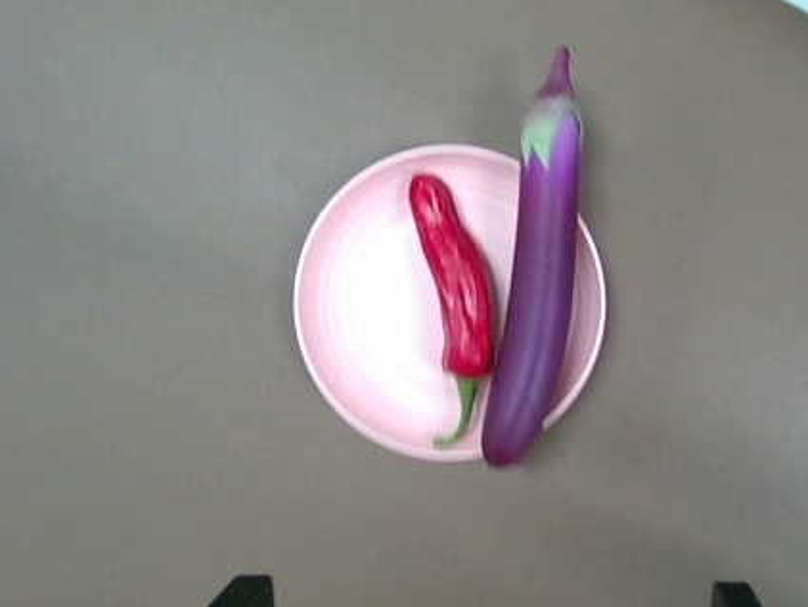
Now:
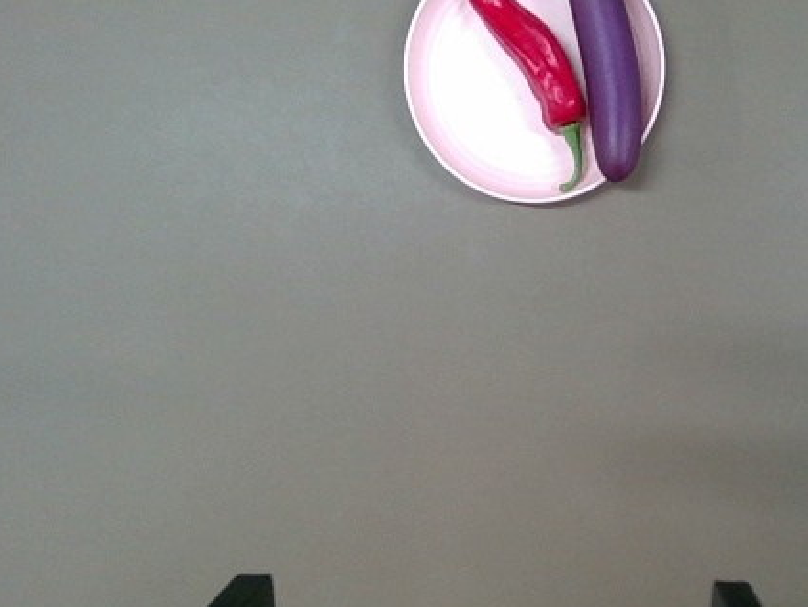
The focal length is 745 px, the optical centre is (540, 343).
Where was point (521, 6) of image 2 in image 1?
[463, 227]
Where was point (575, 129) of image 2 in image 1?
[473, 383]
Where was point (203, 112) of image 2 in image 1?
[59, 197]
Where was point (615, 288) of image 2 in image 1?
[459, 567]
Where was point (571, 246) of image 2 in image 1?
[427, 503]
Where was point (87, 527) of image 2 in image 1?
out of view
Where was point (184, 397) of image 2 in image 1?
out of view
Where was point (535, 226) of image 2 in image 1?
[393, 467]
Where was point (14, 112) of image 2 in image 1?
out of view
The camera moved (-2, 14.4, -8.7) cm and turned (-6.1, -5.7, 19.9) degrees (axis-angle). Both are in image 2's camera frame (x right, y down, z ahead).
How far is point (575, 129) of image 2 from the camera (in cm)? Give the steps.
Match in image 1: (473, 383)
Lens distortion: small
Without the rotation = (473, 383) rotated by (6.1, 5.7, -19.9) degrees = (550, 313)
Parallax in y = 313 - 129 = 184 px
Pixels from centre = 313 - 343 = -30 px
Depth = (focal length * move down - pixels from centre * move ahead) / parallax = (745 * 14.4 - (-30) * (-8.7)) / 184 = (10728 - 261) / 184 = 10467 / 184 = 56.9 cm
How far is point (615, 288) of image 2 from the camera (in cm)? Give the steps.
Match in image 1: (459, 567)
Lens distortion: small
Without the rotation = (459, 567) rotated by (6.1, 5.7, -19.9) degrees = (598, 485)
Parallax in y = 485 - 288 = 197 px
Pixels from centre = 485 - 343 = 142 px
Depth = (focal length * move down - pixels from centre * move ahead) / parallax = (745 * 14.4 - 142 * (-8.7)) / 197 = (10728 - (-1235.4)) / 197 = 11963.4 / 197 = 60.7 cm
